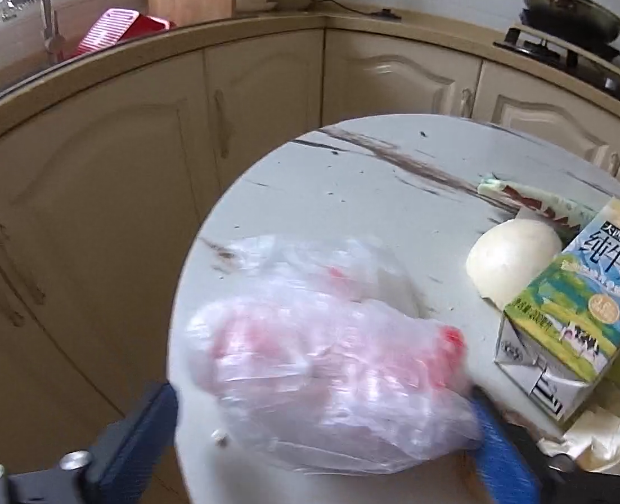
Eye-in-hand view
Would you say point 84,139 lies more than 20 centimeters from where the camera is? Yes
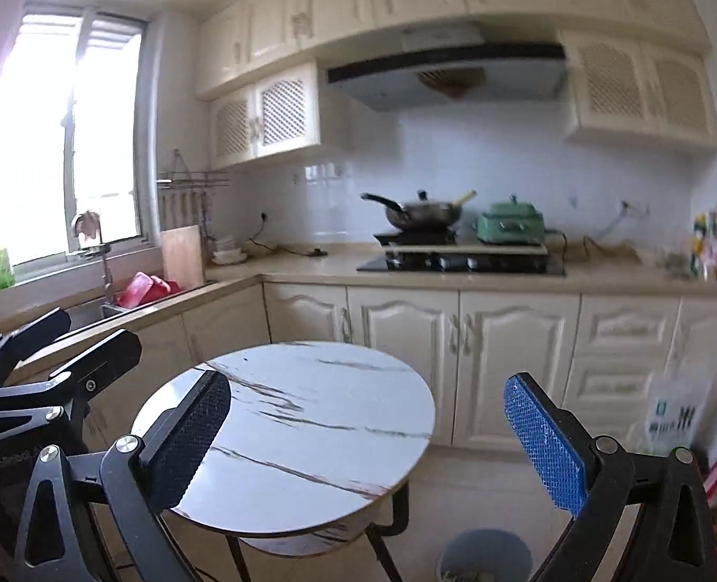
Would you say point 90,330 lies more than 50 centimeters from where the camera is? Yes
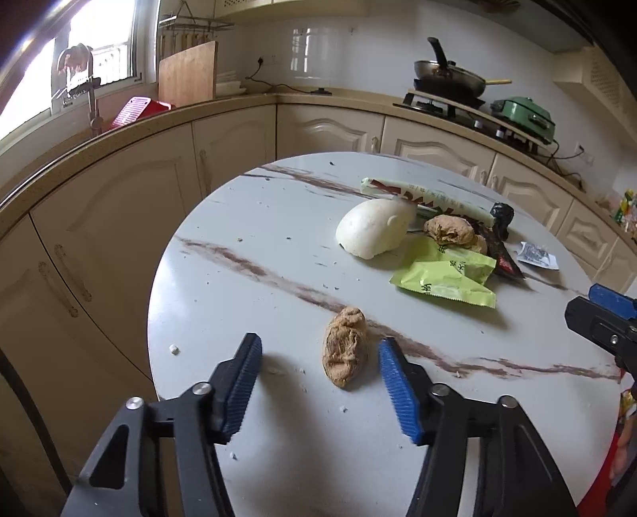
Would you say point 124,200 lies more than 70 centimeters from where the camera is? No
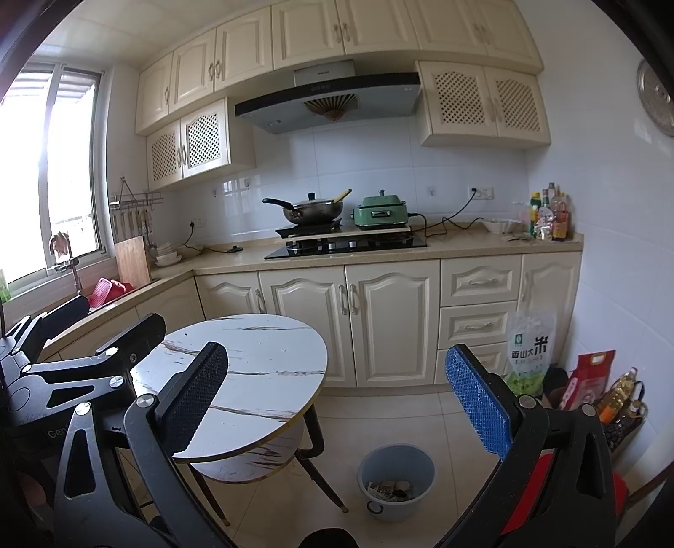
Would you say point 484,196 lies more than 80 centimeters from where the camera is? Yes
